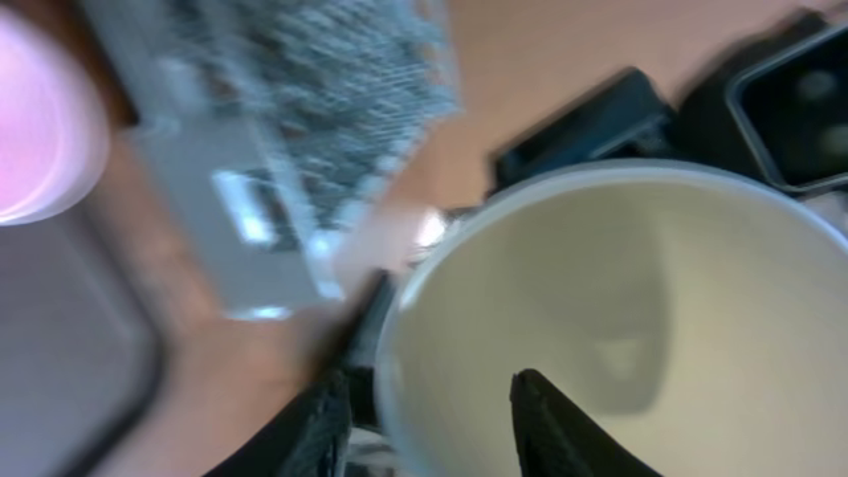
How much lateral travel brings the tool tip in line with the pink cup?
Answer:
14.0cm to the left
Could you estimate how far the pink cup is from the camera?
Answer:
16.1cm
